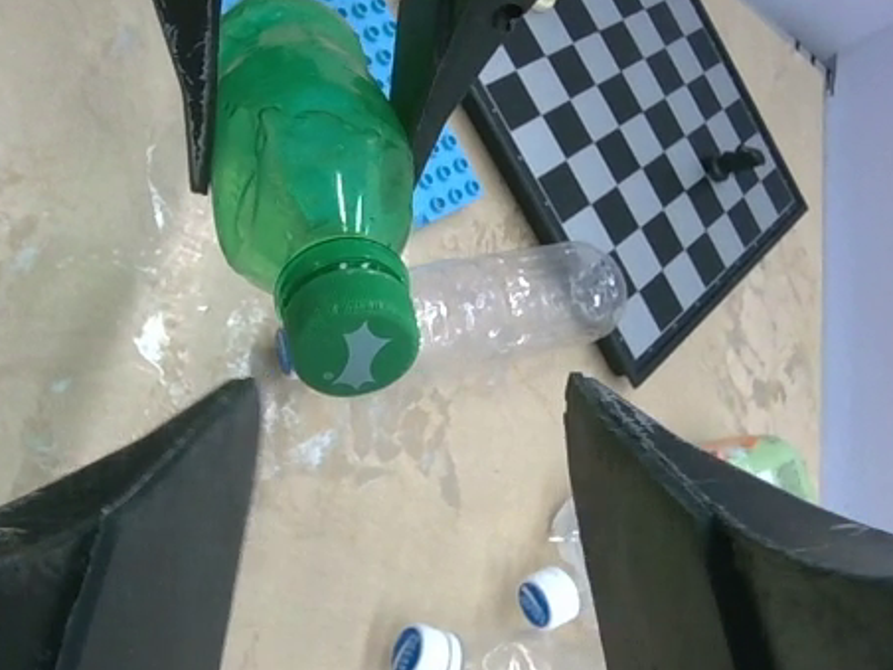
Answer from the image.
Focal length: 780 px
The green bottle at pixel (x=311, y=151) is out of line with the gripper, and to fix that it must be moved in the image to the right.
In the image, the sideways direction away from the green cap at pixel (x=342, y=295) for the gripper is right.
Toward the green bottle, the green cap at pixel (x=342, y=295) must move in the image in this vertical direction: up.
